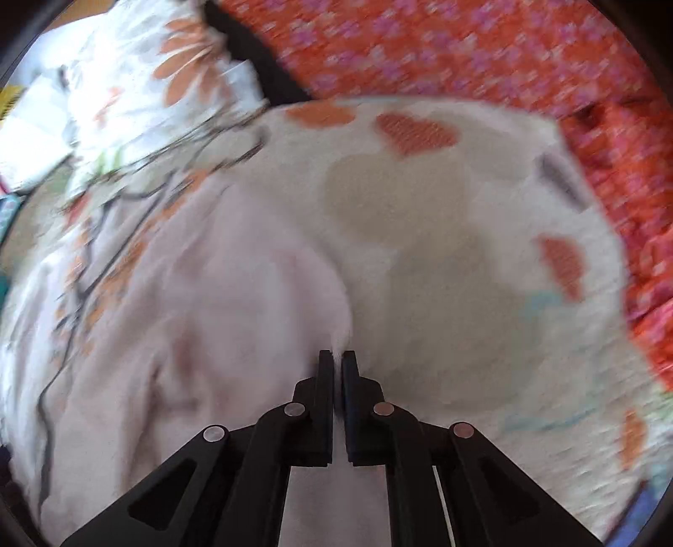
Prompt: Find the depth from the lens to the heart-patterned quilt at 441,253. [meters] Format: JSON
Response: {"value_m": 0.154}

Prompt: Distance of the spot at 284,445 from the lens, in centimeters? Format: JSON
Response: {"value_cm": 6.4}

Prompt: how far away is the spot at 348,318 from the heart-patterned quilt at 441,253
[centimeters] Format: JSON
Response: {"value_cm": 7.4}

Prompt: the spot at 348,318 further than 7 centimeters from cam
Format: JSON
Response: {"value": true}

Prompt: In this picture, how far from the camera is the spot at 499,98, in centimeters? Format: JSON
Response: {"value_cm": 24.5}

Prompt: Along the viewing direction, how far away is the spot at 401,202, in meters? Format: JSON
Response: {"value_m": 0.173}

